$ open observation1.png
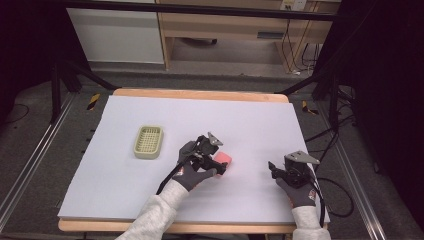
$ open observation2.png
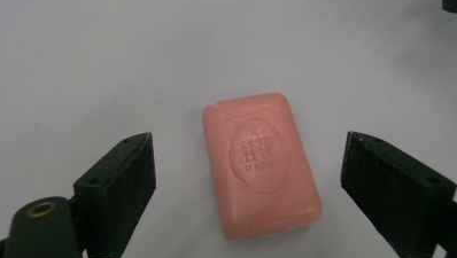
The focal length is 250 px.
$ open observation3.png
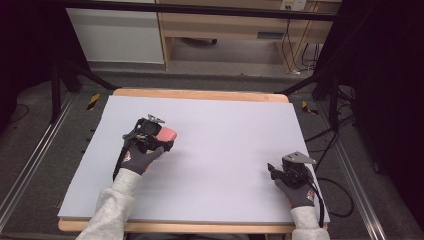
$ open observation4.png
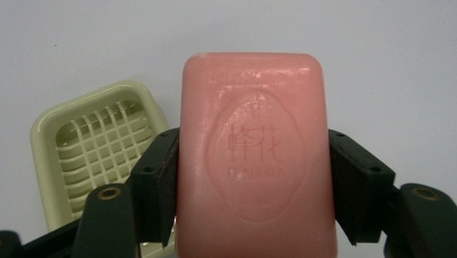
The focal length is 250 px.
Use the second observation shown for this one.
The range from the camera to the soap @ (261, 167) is 13 cm.
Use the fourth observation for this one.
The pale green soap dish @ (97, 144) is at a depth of 18 cm.
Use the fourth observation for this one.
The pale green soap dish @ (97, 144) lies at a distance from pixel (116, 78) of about 7 cm.
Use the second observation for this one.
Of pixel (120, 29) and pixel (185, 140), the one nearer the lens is pixel (185, 140).
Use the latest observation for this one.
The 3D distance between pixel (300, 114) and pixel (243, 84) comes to 2 cm.
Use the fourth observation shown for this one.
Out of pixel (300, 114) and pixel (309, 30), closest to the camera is pixel (300, 114).
